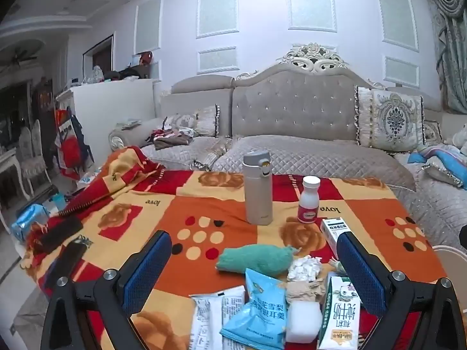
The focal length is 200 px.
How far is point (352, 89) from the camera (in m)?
1.42
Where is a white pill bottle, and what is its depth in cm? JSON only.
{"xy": [309, 199], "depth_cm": 43.7}
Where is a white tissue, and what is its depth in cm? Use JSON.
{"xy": [304, 269], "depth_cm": 30.5}
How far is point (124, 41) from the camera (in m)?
1.80
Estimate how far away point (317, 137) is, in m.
1.61
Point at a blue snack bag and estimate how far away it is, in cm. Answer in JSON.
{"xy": [257, 325], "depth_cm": 20.4}
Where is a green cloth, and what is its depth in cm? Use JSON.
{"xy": [270, 260], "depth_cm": 30.4}
